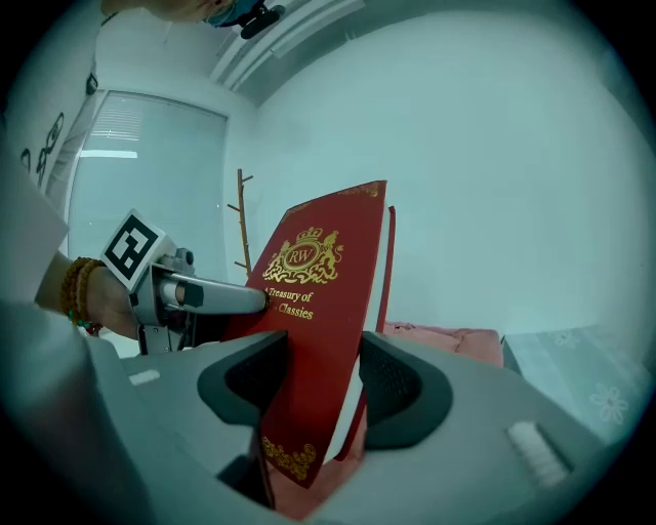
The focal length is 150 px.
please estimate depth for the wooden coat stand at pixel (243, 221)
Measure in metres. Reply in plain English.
In camera coordinates, the wooden coat stand at pixel (243, 221) has a depth of 1.007 m.
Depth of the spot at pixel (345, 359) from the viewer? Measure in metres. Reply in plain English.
From the viewpoint of this photo, the spot at pixel (345, 359) is 0.083 m away.
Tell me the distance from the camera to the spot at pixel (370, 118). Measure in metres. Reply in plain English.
The estimated depth of the spot at pixel (370, 118) from the camera is 0.619 m.
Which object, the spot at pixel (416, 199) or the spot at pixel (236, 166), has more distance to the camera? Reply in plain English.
In this photo, of the spot at pixel (416, 199) and the spot at pixel (236, 166), the more distant one is the spot at pixel (236, 166).
